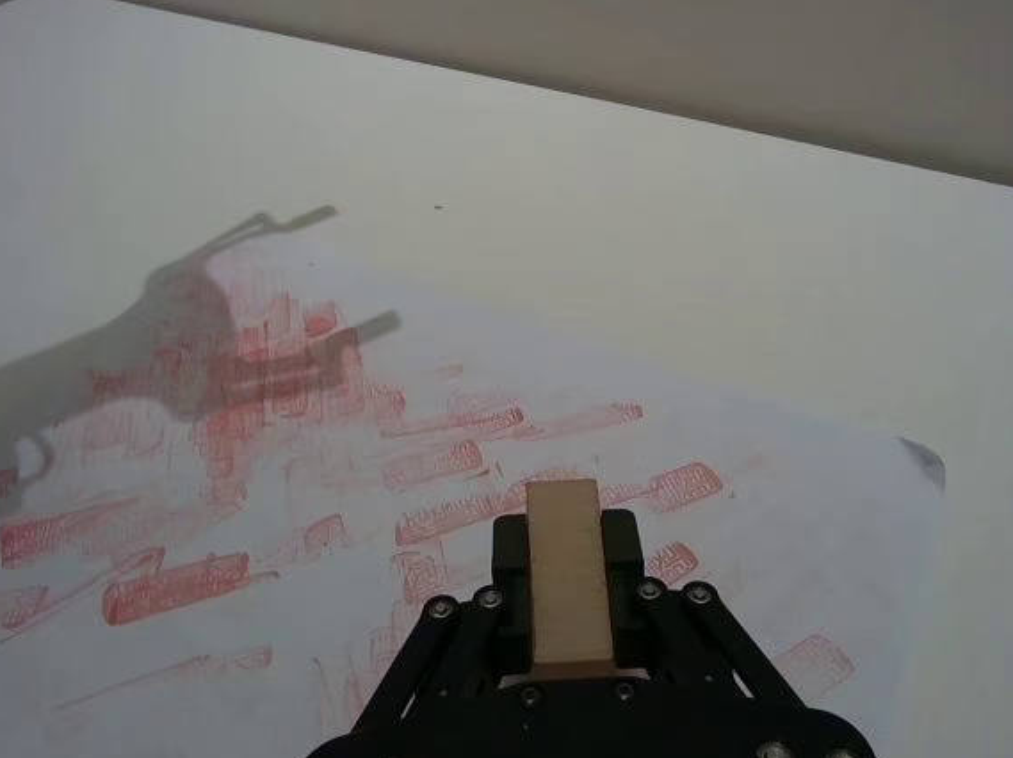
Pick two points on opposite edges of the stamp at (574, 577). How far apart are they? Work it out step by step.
Actual size ≈ 1.6 cm
Endpoints: (530, 580), (606, 576)
Apparent size = √((606 - 530)² + (580 - 576)²) = 76 px
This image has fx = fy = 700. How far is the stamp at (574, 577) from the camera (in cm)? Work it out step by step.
Distance = focal length × actual size / apparent size = 700 × 1.6 / 76 = 14.7 cm
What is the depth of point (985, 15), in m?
0.255
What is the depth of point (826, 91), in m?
0.307
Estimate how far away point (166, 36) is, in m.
0.485
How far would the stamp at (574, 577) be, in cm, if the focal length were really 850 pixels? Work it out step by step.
Distance = focal length × actual size / apparent size = 850 × 1.6 / 76 = 17.9 cm
